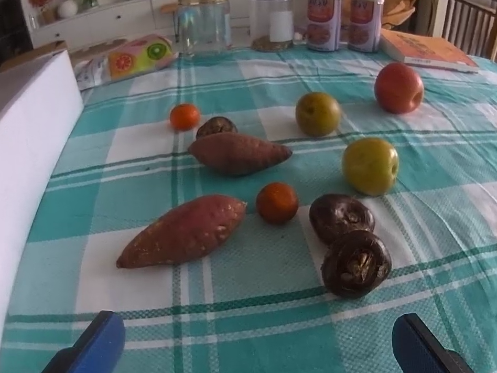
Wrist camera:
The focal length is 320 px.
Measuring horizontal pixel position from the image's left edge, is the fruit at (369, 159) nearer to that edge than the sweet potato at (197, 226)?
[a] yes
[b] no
b
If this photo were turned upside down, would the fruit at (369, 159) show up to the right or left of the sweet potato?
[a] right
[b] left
b
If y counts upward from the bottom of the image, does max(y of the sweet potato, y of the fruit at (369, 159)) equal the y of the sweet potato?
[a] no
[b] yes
a
